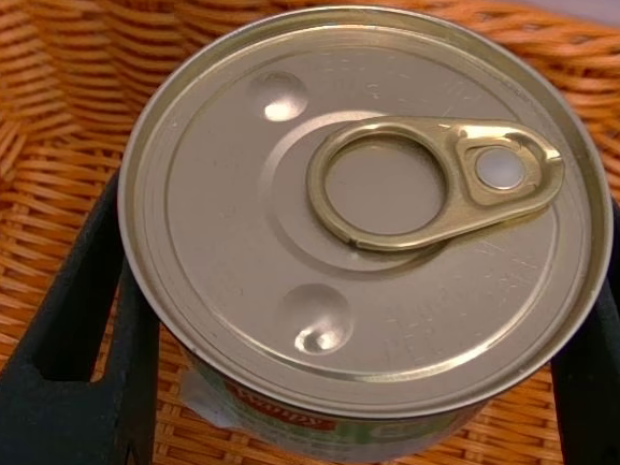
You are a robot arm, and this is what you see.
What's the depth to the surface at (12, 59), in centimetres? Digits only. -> 21.3
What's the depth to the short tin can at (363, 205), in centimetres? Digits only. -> 9.4
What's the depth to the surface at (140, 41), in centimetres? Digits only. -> 20.2
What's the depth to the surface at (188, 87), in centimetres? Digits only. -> 10.2
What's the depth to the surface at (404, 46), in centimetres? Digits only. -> 10.6
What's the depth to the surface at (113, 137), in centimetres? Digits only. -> 24.0
